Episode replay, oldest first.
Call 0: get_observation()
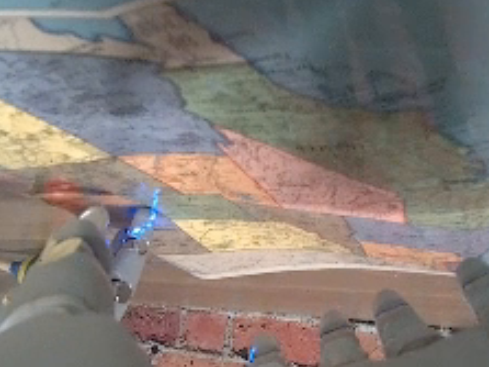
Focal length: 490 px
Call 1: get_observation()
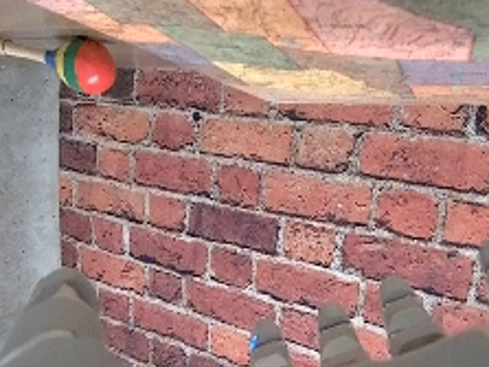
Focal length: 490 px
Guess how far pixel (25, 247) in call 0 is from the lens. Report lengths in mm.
608mm
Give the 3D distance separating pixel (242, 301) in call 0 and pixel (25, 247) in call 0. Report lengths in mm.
295mm
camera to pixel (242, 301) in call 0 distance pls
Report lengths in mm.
702mm
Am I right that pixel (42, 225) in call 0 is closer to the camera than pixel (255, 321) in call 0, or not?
Yep
